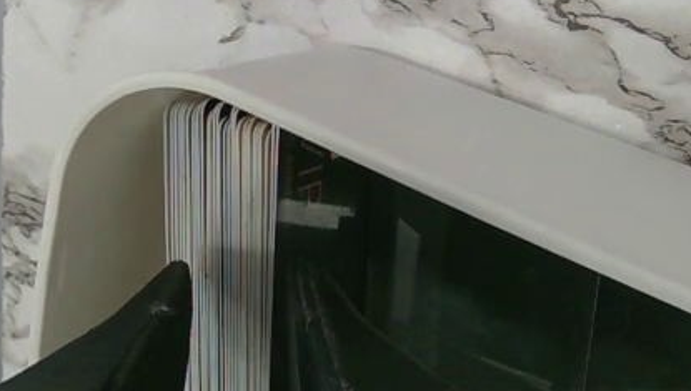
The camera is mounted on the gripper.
The camera is separated from the white tray at (561, 178) by 5.2 inches.
Measured in 3D, the distance from the credit cards at (225, 195) to the white tray at (561, 178) is 2.5 inches.
The depth of the credit cards at (225, 195) is 5.8 inches.
